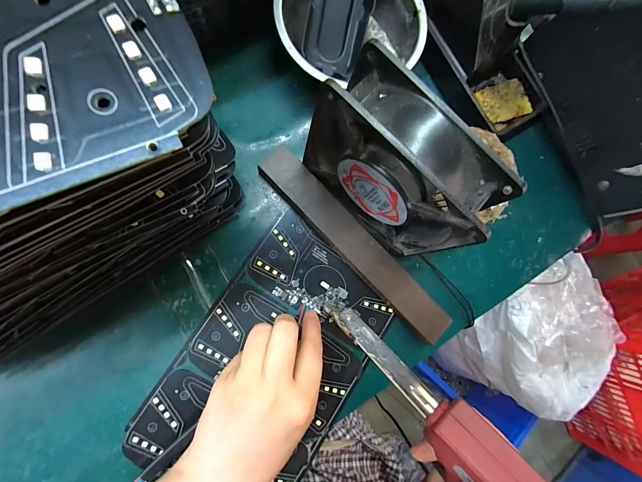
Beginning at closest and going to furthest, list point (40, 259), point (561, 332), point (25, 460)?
point (40, 259) < point (25, 460) < point (561, 332)

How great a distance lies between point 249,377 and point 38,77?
0.548ft

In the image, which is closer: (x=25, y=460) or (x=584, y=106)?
(x=25, y=460)

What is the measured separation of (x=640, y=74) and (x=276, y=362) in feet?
1.083

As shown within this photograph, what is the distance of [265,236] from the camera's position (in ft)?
0.823

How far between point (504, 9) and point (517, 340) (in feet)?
1.702

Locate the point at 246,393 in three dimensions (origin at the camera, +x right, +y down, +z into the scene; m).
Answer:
(-0.045, 0.091, 0.174)

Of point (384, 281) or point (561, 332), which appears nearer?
point (384, 281)

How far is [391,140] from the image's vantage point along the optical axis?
0.492 ft

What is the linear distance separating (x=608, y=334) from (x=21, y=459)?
952 mm

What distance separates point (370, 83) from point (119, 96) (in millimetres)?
132

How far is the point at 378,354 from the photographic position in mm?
193

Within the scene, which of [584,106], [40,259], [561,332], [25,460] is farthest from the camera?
[561,332]

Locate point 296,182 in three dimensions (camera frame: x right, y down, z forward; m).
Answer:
(-0.021, -0.049, 0.245)

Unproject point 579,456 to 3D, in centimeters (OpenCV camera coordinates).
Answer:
(92.0, 76.4, 103.5)

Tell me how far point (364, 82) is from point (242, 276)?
0.556 feet

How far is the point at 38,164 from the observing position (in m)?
0.068

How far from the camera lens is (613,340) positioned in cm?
65.9

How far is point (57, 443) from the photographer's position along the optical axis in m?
0.214

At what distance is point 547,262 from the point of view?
0.286 metres

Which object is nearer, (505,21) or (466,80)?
(505,21)

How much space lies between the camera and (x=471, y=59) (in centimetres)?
25.2

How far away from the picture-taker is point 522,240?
0.284 metres
